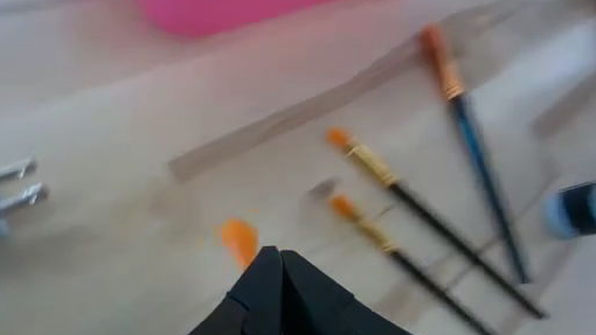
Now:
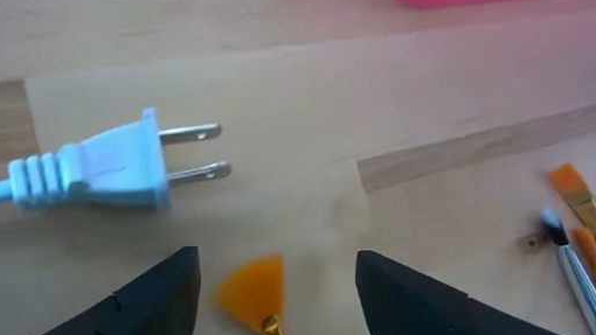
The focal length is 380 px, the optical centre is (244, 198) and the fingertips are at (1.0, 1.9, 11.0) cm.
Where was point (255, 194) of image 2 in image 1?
[85, 207]
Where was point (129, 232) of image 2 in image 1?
out of view
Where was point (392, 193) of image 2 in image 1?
[202, 179]
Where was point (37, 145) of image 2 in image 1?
out of view
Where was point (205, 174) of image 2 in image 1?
[27, 200]
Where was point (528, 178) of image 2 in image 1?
[310, 143]
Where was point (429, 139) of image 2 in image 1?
[224, 134]
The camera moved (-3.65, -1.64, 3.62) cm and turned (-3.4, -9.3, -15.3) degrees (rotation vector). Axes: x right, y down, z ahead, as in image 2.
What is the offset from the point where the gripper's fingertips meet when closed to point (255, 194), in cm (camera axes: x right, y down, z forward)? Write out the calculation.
Same point in image 1: (85, 207)
Lens distortion: small
With the camera's turn undone = (85, 207) rotated by (3.4, 9.3, 15.3) degrees = (158, 152)
Parallax in x = 158 - 255 = -97 px
Pixels from centre = 158 - 244 = -86 px
Depth = (focal length · move right - pixels from centre · move ahead) / parallax = (380 · (-3.65) - (-86) · 3.62) / (-97) = (-1387 - (-311.32)) / (-97) = -1075.68 / (-97) = 11.1 cm
Right of the camera = (x - centre x) · depth / focal length = (255 - 244) · 11.1 / 380 = 0.3 cm
Down from the camera = (y - centre y) · depth / focal length = (194 - 198) · 11.1 / 380 = -0.1 cm
From the fingertips = (right, down, depth) - fingertips = (0.3, -0.1, 11.1) - (1.0, 1.9, 11.0) = (-0.7, -2.0, 0.1) cm
Would closing now pinch that exact spot? no
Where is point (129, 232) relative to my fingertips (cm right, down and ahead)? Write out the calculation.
Same point in image 1: out of view, so can't triangulate
Estimated depth ≈ 9.9 cm
Right of the camera = (x - centre x) · depth / focal length = (129 - 244) · 9.9 / 380 = -3.0 cm
Down from the camera = (y - centre y) · depth / focal length = (232 - 198) · 9.9 / 380 = 0.9 cm
From the fingertips = (right, down, depth) - fingertips = (-3.0, 0.9, 9.9) - (1.0, 1.9, 11.0) = (-4.0, -1.0, -1.1) cm
Would closing now pinch that exact spot? maybe
